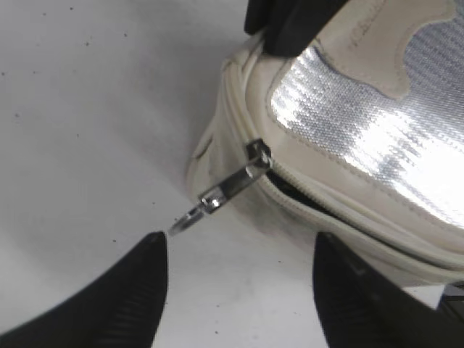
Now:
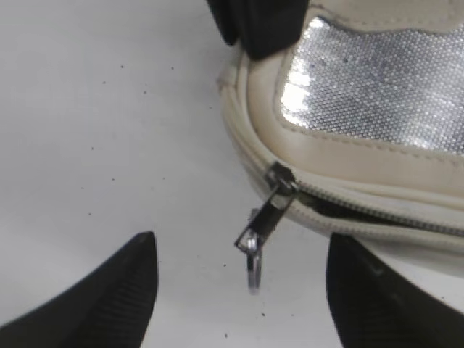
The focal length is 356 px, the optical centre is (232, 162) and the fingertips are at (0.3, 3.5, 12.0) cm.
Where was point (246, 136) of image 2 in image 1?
[242, 108]
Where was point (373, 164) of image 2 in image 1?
[324, 168]
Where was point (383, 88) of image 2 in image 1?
[343, 117]
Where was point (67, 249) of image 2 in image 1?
out of view
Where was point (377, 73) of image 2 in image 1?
[341, 106]
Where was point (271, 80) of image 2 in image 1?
[270, 76]
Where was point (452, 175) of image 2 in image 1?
[372, 193]
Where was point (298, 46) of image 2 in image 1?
[294, 61]
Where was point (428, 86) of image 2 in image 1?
[371, 128]
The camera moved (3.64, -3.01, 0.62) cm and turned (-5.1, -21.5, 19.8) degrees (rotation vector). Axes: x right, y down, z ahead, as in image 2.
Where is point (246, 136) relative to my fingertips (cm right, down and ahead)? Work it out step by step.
Match in image 1: (242, 108)
Lens distortion: small
Corrected for the turn = (242, 108) rotated by (5.1, 21.5, -19.8) degrees = (355, 45)
Shift in x = 355 − 246 = 109 px
Pixels from centre = 355 − 232 = 123 px
Depth = (focal length × move right − pixels from centre × move ahead) ÷ shift = (356 × 3.64 − 123 × 0.62) ÷ 109 = (1295.84 − 76.26) ÷ 109 = 1219.58 ÷ 109 = 11.2 cm
Right of the camera = (x − centre x) × depth ÷ focal length = (246 − 232) × 11.2 ÷ 356 = 0.4 cm
Down from the camera = (y − centre y) × depth ÷ focal length = (136 − 162) × 11.2 ÷ 356 = -0.8 cm
From the fingertips = (right, down, depth) − fingertips = (0.4, -0.8, 11.2) − (0.3, 3.5, 12.0) = (0.1, -4.3, -0.8) cm
Is that point where the fingertips would close? no
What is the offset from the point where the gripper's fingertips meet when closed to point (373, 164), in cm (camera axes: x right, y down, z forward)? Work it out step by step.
Match in image 1: (324, 168)
Lens distortion: small
Corrected for the turn = (324, 168) rotated by (5.1, 21.5, -19.8) degrees = (478, 70)
Shift in x = 478 − 373 = 105 px
Pixels from centre = 478 − 232 = 246 px
Depth = (focal length × move right − pixels from centre × move ahead) ÷ shift = (356 × 3.64 − 246 × 0.62) ÷ 105 = (1295.84 − 152.52) ÷ 105 = 1143.32 ÷ 105 = 10.9 cm
Right of the camera = (x − centre x) × depth ÷ focal length = (373 − 232) × 10.9 ÷ 356 = 4.3 cm
Down from the camera = (y − centre y) × depth ÷ focal length = (164 − 162) × 10.9 ÷ 356 = 0.1 cm
From the fingertips = (right, down, depth) − fingertips = (4.3, 0.1, 10.9) − (0.3, 3.5, 12.0) = (4.0, -3.4, -1.1) cm
Is that point where the fingertips would close? no
